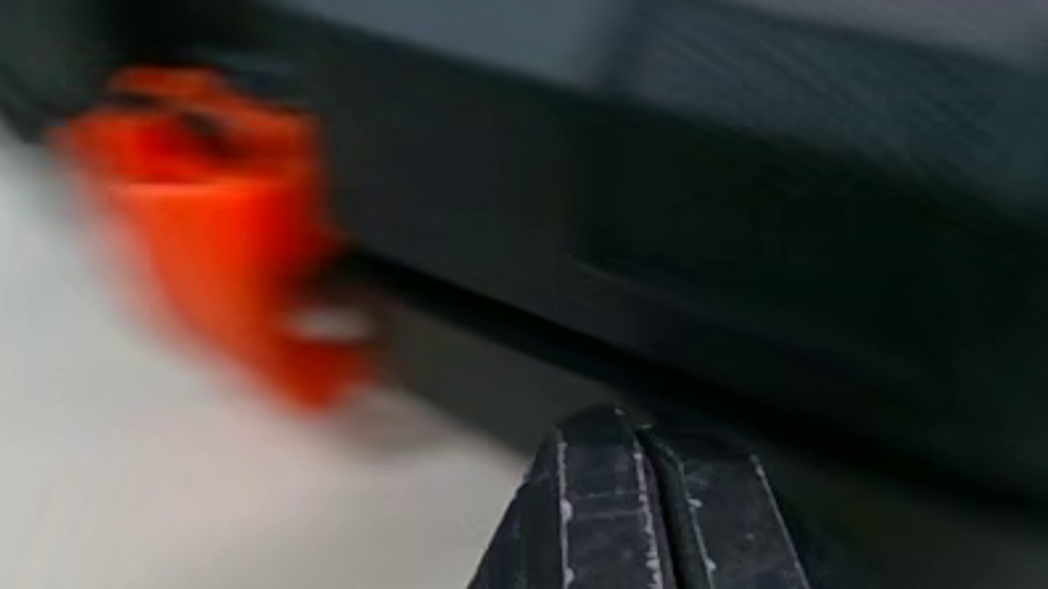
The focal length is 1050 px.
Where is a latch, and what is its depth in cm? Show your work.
Position in the image: (215, 225)
Endpoints: (151, 67), (327, 409)
Size in pixels = √((327 − 151)² + (409 − 67)²) = 385 px
True size ≈ 4.6 cm
Depth = focal length × true size ÷ size in pixels = 1050 × 4.6 ÷ 385 = 12.5 cm
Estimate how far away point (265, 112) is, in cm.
11.4
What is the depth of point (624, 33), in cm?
8.6
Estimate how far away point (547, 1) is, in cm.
9.1
